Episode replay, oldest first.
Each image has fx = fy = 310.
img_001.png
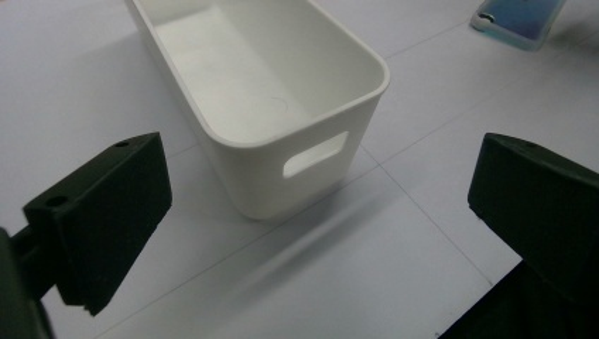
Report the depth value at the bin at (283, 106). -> roughly 10.4 in
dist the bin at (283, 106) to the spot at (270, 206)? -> roughly 4.3 in
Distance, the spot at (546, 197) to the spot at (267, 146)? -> roughly 3.7 in
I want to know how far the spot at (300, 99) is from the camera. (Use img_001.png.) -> roughly 10.1 in
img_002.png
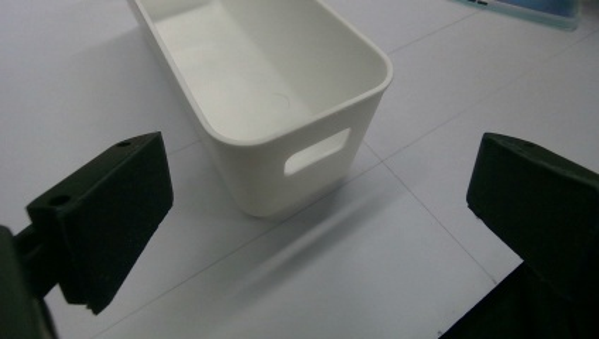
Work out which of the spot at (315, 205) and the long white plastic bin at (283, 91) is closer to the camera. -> the spot at (315, 205)
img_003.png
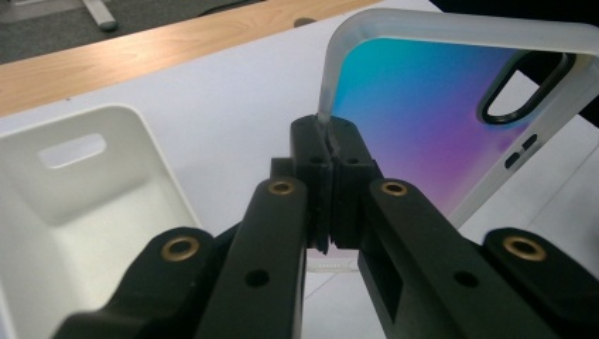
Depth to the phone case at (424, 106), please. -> roughly 5.1 in
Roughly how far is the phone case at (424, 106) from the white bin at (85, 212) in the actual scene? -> roughly 10.8 in
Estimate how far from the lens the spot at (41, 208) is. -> roughly 9.1 in
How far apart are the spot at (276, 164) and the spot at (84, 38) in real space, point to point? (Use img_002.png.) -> roughly 11.3 in
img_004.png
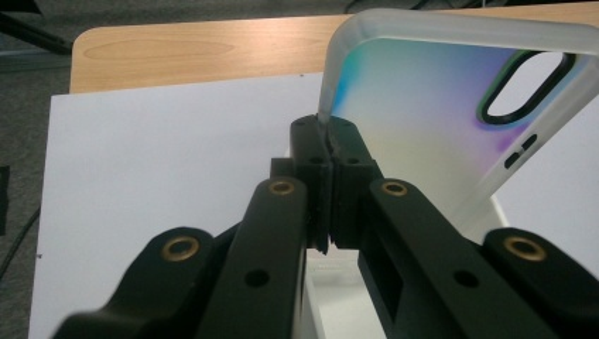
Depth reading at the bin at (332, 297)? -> roughly 7.9 in
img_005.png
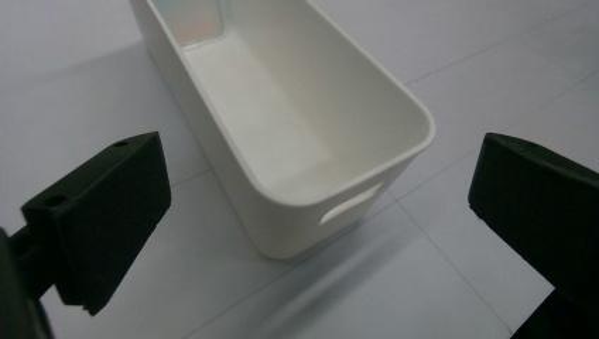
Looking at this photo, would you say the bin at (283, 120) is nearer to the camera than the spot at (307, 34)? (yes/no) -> no
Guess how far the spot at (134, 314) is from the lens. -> roughly 6.8 in
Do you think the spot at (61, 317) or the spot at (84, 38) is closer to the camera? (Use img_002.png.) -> the spot at (61, 317)
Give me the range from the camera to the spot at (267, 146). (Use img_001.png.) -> roughly 5.1 in
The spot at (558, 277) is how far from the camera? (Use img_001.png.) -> roughly 2.5 in
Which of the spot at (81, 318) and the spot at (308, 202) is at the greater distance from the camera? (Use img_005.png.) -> the spot at (81, 318)
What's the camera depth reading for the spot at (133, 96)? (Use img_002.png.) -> roughly 10.4 in
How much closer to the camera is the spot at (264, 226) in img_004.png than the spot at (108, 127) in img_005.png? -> 6.7 in
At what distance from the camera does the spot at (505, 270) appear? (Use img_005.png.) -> roughly 8.4 in
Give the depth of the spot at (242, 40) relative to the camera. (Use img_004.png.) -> roughly 12.4 in
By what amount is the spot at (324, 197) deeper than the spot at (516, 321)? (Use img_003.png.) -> roughly 1.7 in
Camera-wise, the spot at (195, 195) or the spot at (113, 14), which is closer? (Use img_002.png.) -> the spot at (195, 195)
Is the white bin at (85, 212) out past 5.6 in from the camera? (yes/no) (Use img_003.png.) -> yes
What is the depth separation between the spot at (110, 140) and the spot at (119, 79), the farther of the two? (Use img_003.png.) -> roughly 5.4 in
